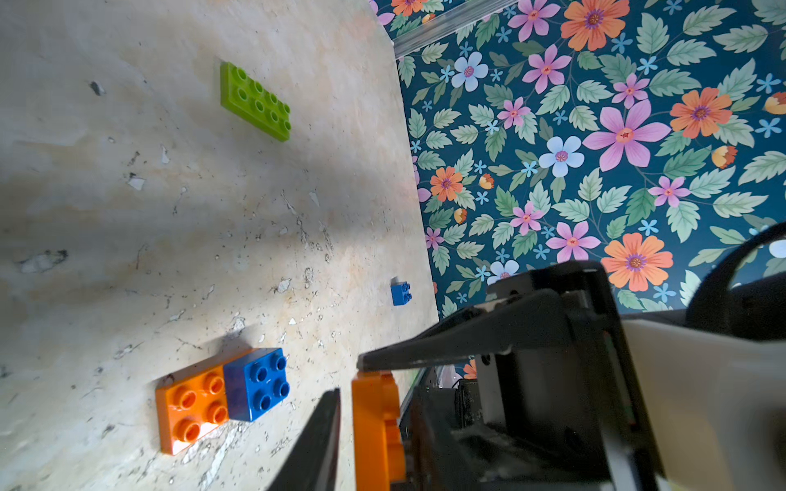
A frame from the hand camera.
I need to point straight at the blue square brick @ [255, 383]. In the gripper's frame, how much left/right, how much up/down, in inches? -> left: 2.9 in and down: 2.2 in
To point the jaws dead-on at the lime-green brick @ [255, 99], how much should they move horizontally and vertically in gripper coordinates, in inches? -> left: 4.1 in and up: 3.5 in
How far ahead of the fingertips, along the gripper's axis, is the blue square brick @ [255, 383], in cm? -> about 5.1 cm
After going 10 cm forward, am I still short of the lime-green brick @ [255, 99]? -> yes
